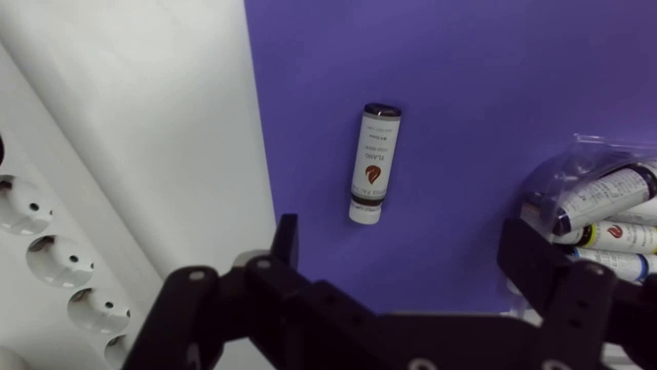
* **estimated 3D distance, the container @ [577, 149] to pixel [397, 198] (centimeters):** 13.2
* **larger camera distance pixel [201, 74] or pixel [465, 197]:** pixel [465, 197]
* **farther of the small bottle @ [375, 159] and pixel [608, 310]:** small bottle @ [375, 159]
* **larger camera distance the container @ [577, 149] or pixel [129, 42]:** container @ [577, 149]
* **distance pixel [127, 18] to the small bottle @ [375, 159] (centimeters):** 17.2
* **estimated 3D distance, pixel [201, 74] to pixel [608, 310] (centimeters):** 23.2
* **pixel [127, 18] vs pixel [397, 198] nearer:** pixel [127, 18]
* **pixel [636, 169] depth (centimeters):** 23.6
